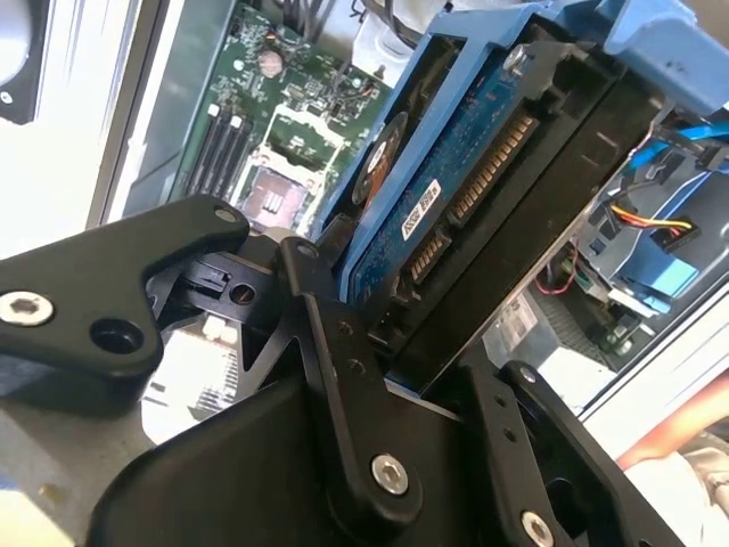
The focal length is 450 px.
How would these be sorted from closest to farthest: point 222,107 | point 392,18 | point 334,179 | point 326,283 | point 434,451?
point 434,451, point 326,283, point 392,18, point 222,107, point 334,179

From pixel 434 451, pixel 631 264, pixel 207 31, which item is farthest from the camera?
pixel 631 264

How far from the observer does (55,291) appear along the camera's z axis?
2.54 inches

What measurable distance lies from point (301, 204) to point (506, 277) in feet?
1.219

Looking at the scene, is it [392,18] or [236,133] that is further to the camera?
[236,133]

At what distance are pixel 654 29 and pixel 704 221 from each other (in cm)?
36.9

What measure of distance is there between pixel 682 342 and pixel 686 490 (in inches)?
26.69

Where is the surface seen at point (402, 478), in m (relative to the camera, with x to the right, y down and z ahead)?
(0.005, 0.029, 0.064)

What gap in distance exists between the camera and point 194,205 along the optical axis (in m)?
0.100

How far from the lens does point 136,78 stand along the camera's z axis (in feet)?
0.812

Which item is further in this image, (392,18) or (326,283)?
(392,18)

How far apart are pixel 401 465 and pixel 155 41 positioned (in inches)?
10.27

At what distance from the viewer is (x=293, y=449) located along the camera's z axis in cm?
6.8

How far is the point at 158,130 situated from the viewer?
31.3 centimetres

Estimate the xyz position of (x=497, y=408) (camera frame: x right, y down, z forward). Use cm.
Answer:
(2.7, 2.7, 9.1)

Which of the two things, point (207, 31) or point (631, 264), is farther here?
point (631, 264)

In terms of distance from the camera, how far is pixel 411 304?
0.319ft

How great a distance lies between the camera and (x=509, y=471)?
0.249ft

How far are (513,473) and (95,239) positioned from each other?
82mm

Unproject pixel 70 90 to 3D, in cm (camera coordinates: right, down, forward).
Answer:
(-27.4, -17.3, 41.3)

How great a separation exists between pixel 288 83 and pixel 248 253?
32.9 centimetres

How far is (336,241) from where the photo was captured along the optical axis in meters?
0.132

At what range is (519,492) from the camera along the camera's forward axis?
73 millimetres
